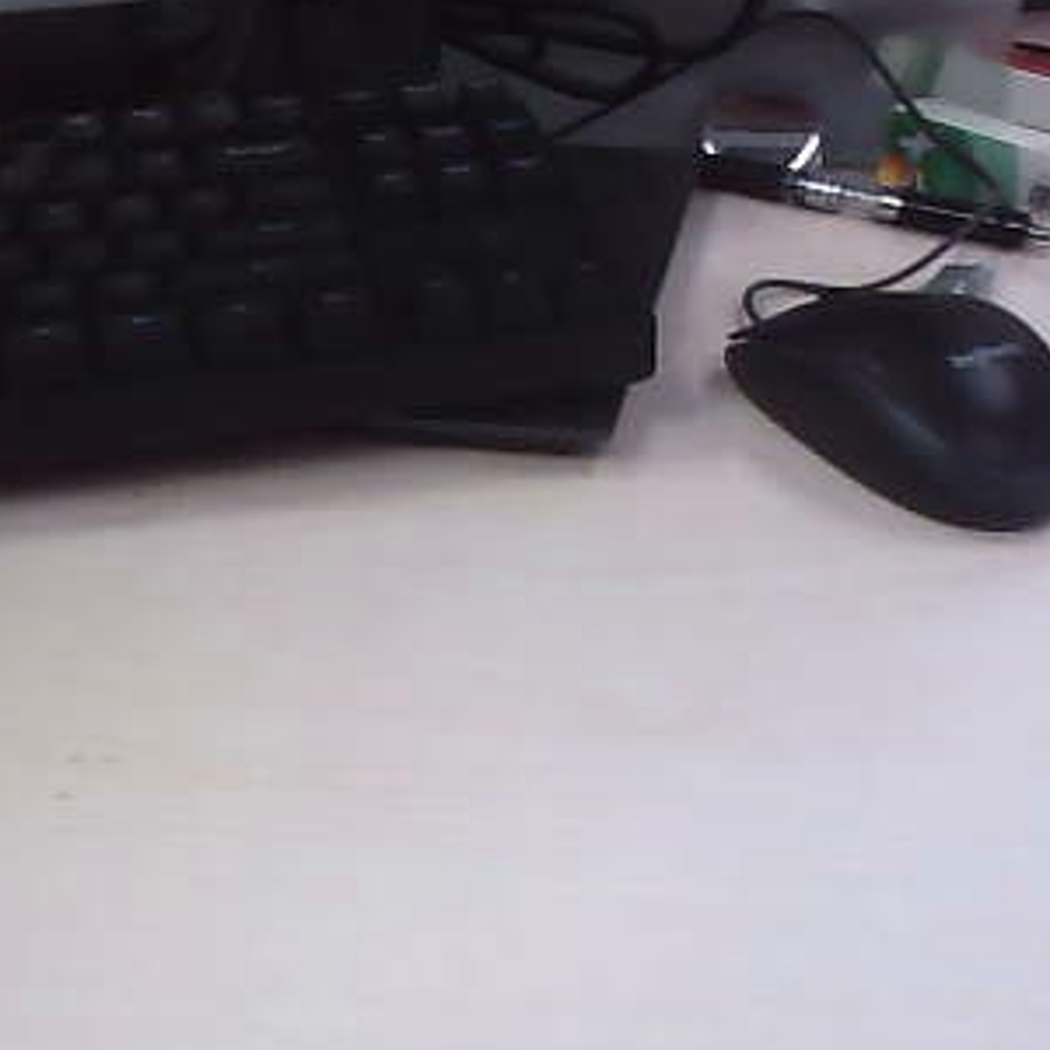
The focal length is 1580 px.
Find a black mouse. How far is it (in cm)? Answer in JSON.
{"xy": [932, 397], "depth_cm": 38.7}
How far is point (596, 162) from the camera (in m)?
0.564
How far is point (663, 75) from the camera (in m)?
0.557
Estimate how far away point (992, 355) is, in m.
0.393
